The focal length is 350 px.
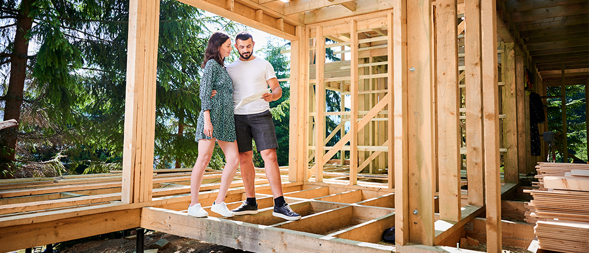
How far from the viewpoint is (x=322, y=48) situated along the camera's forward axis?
19.2 ft

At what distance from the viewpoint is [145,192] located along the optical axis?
11.8 ft

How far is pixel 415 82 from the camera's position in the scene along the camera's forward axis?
220 centimetres

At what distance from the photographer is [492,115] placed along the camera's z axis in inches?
89.6

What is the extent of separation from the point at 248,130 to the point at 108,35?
646 centimetres

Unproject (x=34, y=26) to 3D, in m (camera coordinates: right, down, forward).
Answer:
(-4.70, -1.80, 6.38)

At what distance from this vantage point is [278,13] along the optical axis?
18.0 feet

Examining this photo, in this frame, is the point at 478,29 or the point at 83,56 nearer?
the point at 478,29

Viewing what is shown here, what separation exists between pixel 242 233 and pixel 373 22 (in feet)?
13.1

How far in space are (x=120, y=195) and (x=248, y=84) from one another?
184 centimetres

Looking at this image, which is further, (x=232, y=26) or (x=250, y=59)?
(x=232, y=26)

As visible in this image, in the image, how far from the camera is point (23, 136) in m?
6.82

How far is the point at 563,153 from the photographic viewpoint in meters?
8.45

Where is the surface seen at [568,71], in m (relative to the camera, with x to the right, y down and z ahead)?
(7.74, -1.55, 9.97)

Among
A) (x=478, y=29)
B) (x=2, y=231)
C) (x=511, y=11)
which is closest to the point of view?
(x=2, y=231)

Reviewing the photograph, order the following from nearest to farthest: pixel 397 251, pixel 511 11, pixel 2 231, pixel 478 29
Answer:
pixel 397 251, pixel 2 231, pixel 478 29, pixel 511 11

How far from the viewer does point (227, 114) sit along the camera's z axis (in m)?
3.07

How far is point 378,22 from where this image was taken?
5.47 meters

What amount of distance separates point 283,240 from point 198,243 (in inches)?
87.8

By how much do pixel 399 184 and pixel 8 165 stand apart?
701 centimetres

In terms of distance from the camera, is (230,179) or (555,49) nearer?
(230,179)

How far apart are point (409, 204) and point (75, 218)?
276cm

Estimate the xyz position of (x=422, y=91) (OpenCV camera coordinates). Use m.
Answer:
(0.79, -0.22, 2.18)
